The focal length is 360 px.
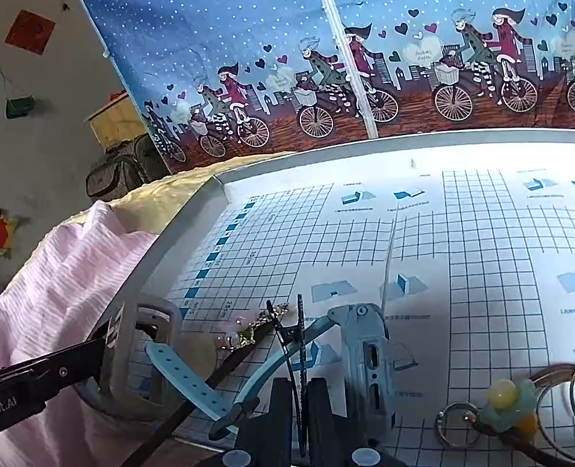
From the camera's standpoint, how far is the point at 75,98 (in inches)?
79.35

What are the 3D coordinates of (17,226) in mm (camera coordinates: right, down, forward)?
(-1562, -122, 1648)

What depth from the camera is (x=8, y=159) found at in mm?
1609

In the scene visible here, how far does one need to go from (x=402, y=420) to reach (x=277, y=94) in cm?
92.4

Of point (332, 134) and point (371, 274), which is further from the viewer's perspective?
point (332, 134)

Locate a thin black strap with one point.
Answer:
(301, 335)

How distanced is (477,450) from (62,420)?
0.820 feet

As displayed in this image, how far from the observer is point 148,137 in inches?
50.55

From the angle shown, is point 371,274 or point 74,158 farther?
point 74,158

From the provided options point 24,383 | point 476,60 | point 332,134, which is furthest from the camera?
point 332,134

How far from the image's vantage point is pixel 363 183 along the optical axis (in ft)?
0.974

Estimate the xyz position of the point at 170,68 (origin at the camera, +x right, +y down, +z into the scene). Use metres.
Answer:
(-0.357, -0.524, 0.985)

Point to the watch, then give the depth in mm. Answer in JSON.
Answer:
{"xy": [364, 358], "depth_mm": 113}

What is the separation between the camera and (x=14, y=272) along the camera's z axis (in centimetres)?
159.7

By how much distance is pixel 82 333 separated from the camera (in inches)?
10.12

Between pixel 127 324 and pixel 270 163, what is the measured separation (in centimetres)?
21.9

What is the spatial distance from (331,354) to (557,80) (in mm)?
879

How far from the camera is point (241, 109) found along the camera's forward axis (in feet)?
3.264

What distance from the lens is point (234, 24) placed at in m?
0.838
